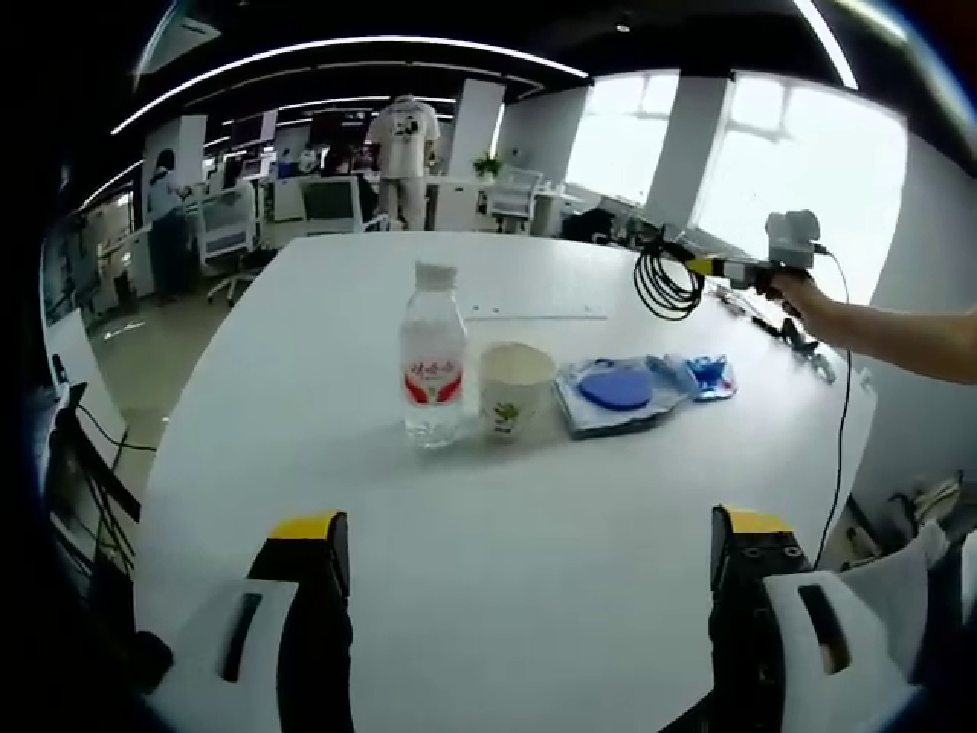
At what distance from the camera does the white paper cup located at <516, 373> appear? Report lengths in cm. Estimated at 30.5 centimetres.
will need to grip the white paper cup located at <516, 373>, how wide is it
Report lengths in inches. Something like 2.5 inches.
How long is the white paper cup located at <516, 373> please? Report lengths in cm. Best guess, 9.2 centimetres.
